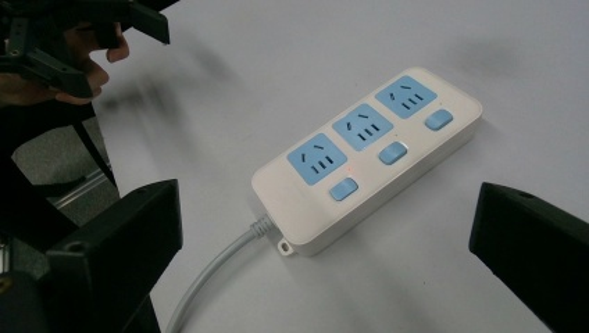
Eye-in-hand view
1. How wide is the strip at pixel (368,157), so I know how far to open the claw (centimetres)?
Approximately 7.2 cm
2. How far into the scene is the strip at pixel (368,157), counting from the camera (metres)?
Approximately 0.209 m
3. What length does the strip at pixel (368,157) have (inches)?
Approximately 6.4 in
